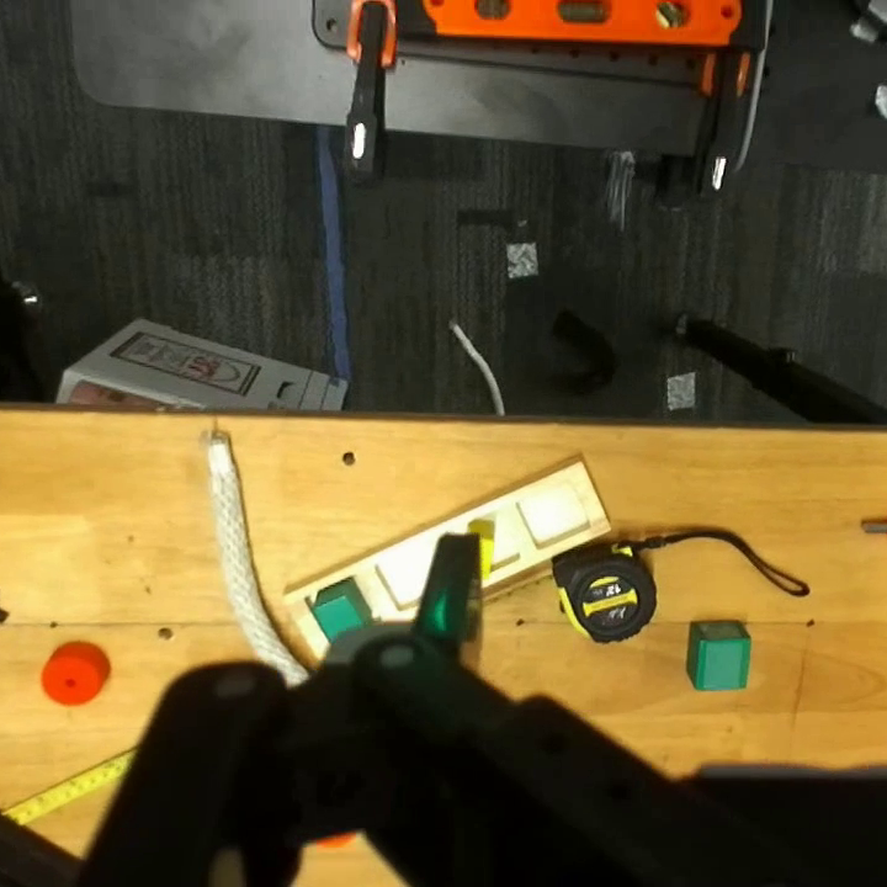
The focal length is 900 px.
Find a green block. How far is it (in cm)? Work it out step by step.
Position in the image: (720, 638)
Endpoints: (718, 621), (718, 689)
Size in pixels = 689 − 621 = 68 px
Actual size ≈ 4.7 cm
Distance = focal length × actual size / size in pixels = 900 × 4.7 / 68 = 62.2 cm
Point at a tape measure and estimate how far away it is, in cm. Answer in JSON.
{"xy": [95, 771], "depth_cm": 62.9}
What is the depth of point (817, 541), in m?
0.644
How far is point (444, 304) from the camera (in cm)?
146.1
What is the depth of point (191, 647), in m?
0.610
